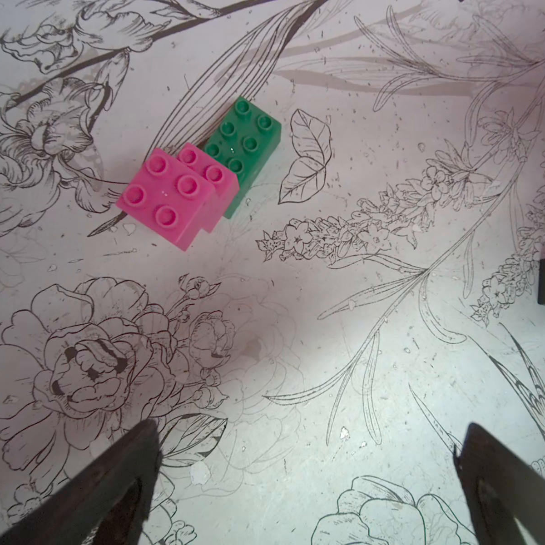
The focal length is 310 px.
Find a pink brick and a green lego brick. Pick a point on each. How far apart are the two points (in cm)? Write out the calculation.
Pink brick: pixel (202, 160), depth ≈ 16.4 cm
Green lego brick: pixel (241, 144), depth ≈ 18.8 cm
Gap across the image ≈ 2.3 cm
Depth gap = 18.8 − 16.4 = 2.4 cm
Total distance = √(gap across the image² + depth gap²) = √(2.3² + 2.4²) = 3.3 cm
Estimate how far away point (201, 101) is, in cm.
20.8
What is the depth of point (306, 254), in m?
0.204
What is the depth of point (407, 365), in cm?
20.3
